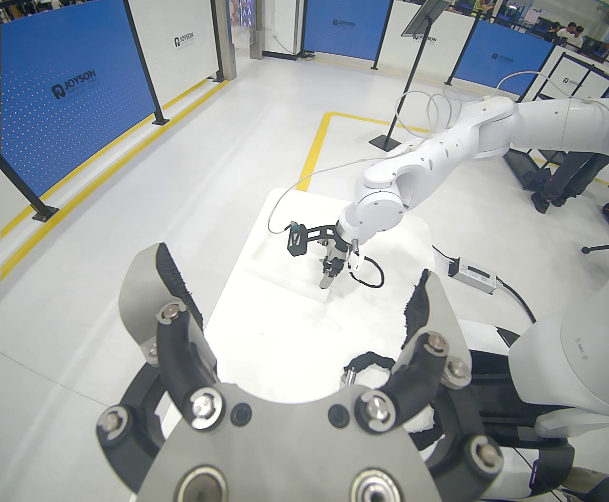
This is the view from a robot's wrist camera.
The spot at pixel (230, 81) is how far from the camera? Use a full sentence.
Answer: The spot at pixel (230, 81) sits 3.37 m from the camera.
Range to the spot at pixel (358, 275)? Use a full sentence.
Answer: The spot at pixel (358, 275) has a depth from the camera of 0.67 m.
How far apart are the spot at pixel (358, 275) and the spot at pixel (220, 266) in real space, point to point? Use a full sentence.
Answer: The spot at pixel (220, 266) lies at a distance from the spot at pixel (358, 275) of about 0.95 m.
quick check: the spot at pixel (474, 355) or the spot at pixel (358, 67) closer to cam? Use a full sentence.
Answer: Between the spot at pixel (474, 355) and the spot at pixel (358, 67), the lens is nearest to the spot at pixel (474, 355).
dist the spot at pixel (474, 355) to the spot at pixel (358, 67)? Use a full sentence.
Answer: The real-world distance between the spot at pixel (474, 355) and the spot at pixel (358, 67) is approximately 5.17 m.
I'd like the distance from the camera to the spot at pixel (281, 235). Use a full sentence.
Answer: The range from the camera to the spot at pixel (281, 235) is 0.71 m.
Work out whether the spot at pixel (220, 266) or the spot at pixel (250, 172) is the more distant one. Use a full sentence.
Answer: Seen from the camera, of the spot at pixel (220, 266) and the spot at pixel (250, 172) the further one is the spot at pixel (250, 172).
